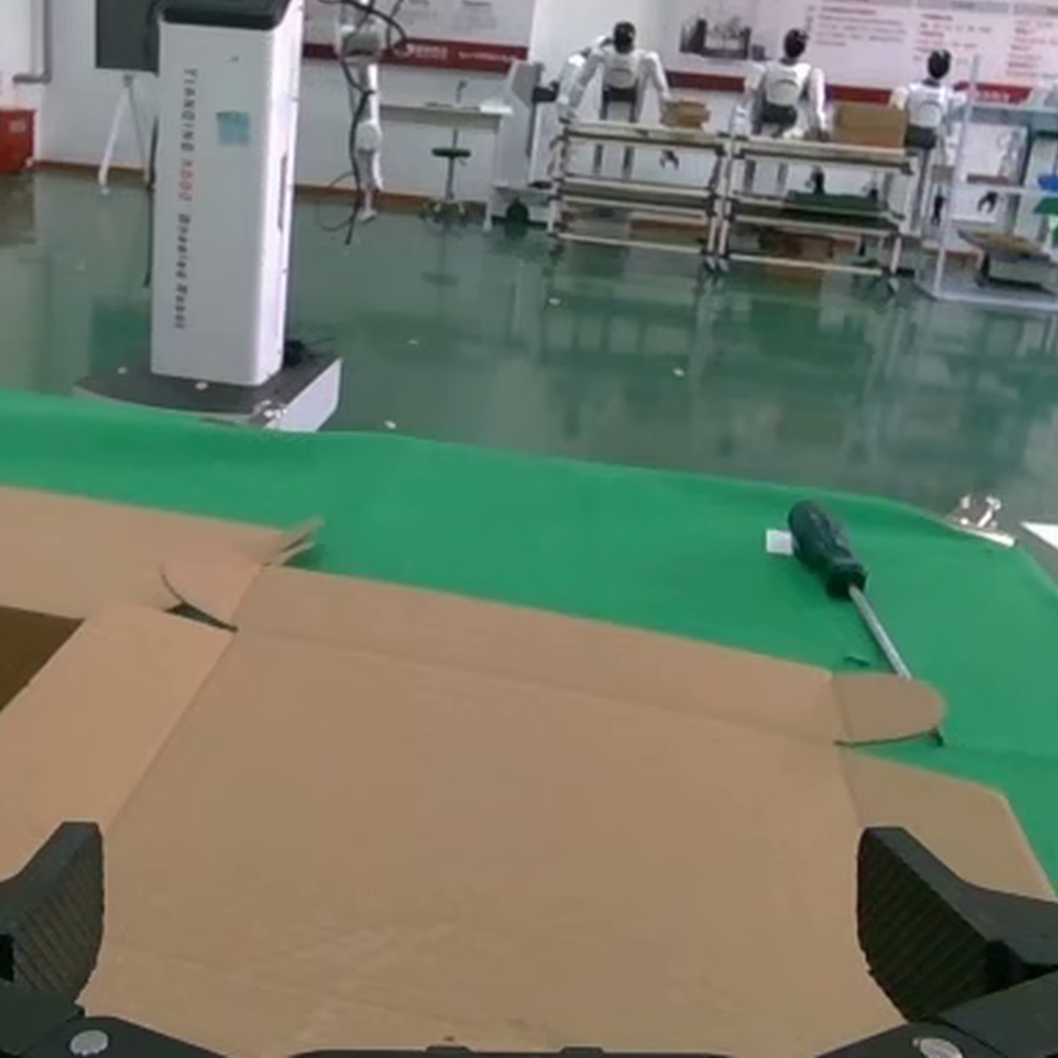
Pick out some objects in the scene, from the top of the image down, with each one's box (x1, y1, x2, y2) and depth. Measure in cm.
- humanoid robot: [561, 22, 668, 179], 633.1 cm
- humanoid robot: [736, 30, 827, 137], 624.1 cm
- brown cardboard box: [662, 96, 709, 129], 635.9 cm
- brown cardboard box: [833, 102, 907, 151], 612.8 cm
- screwdriver: [789, 500, 912, 679], 66.5 cm

